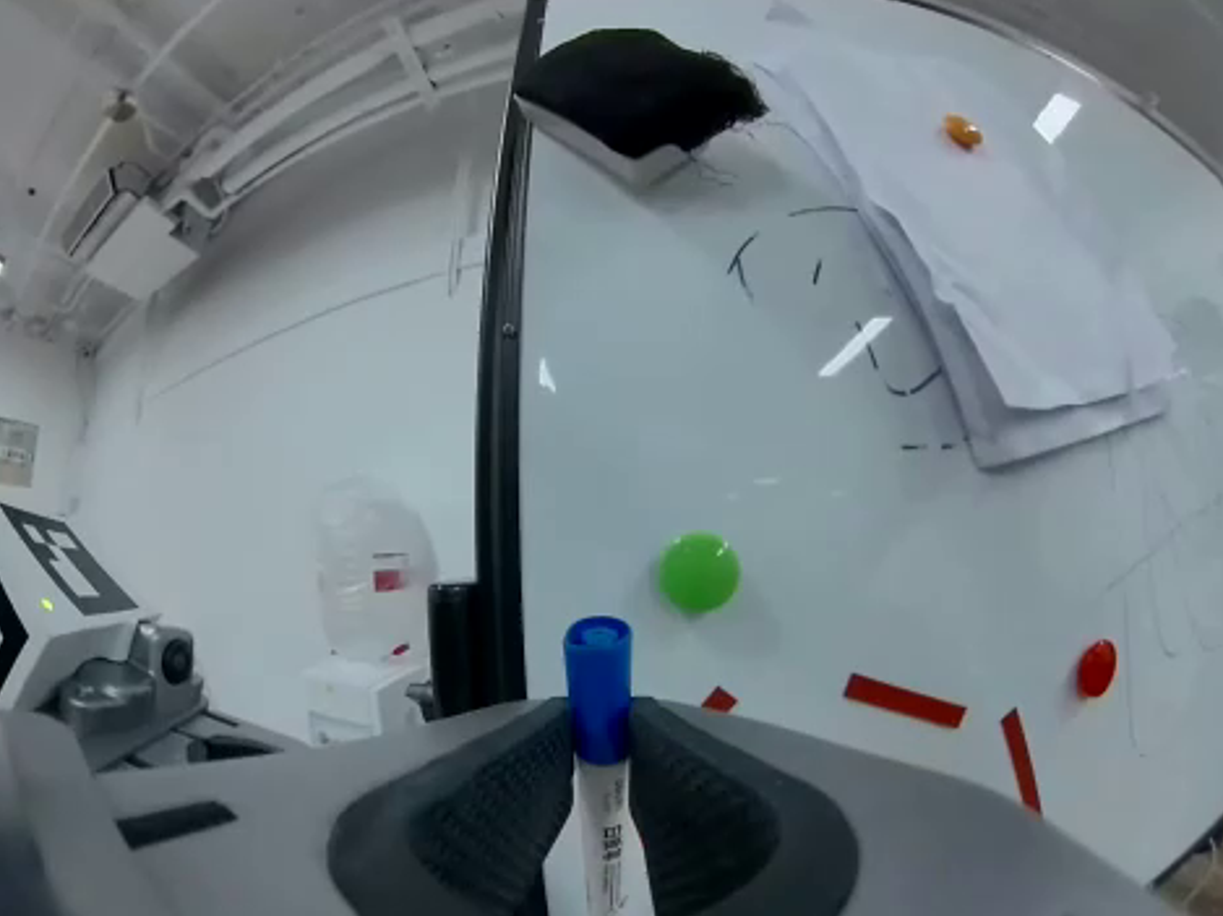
Am I right that the round green magnet at (702, 572) is wider than 5 centimetres? (yes/no)
no
ok so the round green magnet at (702, 572) and the blue cap at (598, 690), which one is further away from the camera in this shot
Answer in a sentence.
Between the round green magnet at (702, 572) and the blue cap at (598, 690), the one lying at greater depth is the round green magnet.
Give me the range from the camera to the white whiteboard at (859, 491). Answer in a sentence.
The white whiteboard at (859, 491) appears at a camera distance of 14.2 centimetres.
